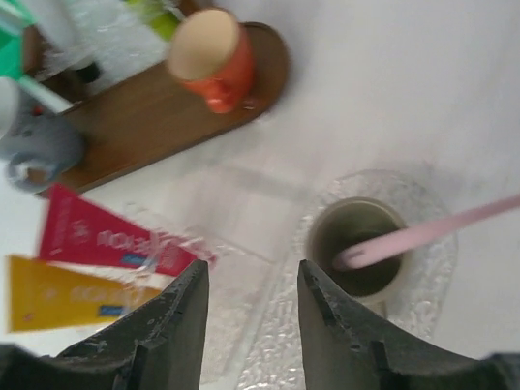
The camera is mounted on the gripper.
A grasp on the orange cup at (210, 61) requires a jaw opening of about 7.4 cm.
